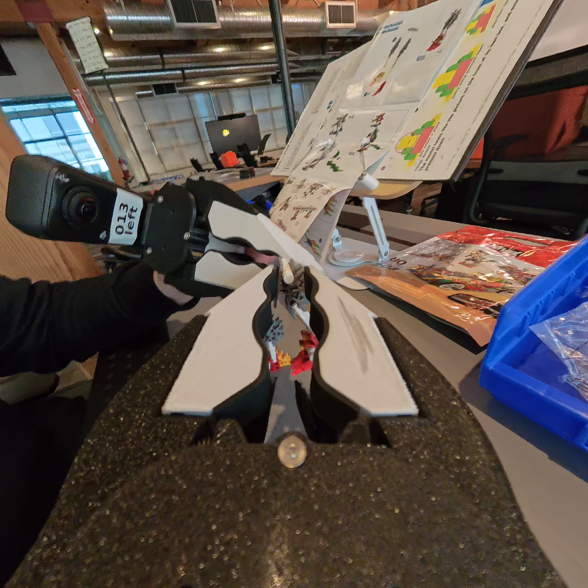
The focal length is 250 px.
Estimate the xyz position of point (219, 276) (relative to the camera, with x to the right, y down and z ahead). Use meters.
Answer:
(-0.057, -0.013, 0.188)

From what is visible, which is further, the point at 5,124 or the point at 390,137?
the point at 5,124

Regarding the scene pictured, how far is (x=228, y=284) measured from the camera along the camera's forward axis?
0.608 feet

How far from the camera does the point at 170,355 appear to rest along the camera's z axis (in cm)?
7.8

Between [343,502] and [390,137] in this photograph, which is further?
[390,137]

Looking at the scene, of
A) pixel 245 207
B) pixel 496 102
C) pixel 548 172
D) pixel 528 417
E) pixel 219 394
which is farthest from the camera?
pixel 548 172

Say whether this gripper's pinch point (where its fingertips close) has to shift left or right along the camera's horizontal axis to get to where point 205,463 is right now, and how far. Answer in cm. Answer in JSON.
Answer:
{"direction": "left", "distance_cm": 1.8}

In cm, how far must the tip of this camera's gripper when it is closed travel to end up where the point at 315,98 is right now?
59.4

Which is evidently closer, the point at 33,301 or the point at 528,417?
the point at 528,417

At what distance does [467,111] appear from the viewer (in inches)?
11.08

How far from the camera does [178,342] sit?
8.3cm

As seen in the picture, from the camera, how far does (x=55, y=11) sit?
3391mm

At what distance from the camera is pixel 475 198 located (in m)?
1.284

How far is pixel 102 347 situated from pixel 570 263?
0.566 metres

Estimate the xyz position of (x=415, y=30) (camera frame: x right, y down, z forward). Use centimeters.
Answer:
(18.4, -39.9, 37.4)

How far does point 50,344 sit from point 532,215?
1.655 metres

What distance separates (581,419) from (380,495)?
0.217m

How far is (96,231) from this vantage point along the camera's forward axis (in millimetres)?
165

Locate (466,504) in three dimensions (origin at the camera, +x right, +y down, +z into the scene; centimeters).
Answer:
(3.1, 3.8, 4.4)

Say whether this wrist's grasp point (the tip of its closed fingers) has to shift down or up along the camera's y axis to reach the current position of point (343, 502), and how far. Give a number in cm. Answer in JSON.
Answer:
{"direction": "down", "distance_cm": 5.2}

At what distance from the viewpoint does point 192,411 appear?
0.063 meters

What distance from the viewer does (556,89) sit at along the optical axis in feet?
2.836

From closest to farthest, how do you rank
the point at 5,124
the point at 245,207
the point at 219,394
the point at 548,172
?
the point at 219,394, the point at 245,207, the point at 5,124, the point at 548,172

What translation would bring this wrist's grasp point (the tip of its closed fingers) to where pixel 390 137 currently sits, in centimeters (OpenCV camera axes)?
(14.0, -21.2, 20.6)

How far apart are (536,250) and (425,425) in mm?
547

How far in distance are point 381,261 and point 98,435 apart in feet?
1.611

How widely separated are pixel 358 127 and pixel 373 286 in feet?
0.879
